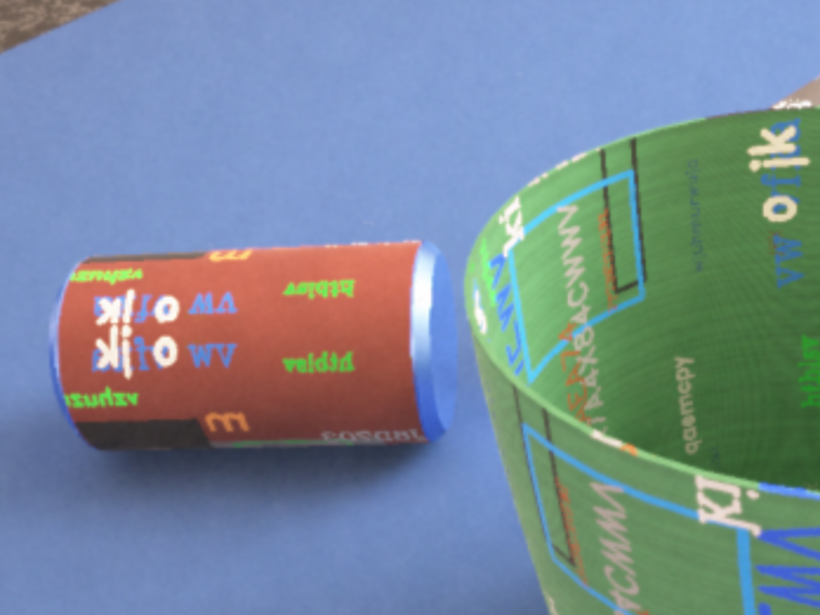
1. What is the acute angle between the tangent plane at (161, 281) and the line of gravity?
76 degrees
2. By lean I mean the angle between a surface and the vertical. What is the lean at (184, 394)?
8 degrees
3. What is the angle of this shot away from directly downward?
60 degrees
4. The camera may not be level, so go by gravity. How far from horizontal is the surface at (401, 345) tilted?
59 degrees
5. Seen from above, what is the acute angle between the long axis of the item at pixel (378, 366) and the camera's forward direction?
78 degrees
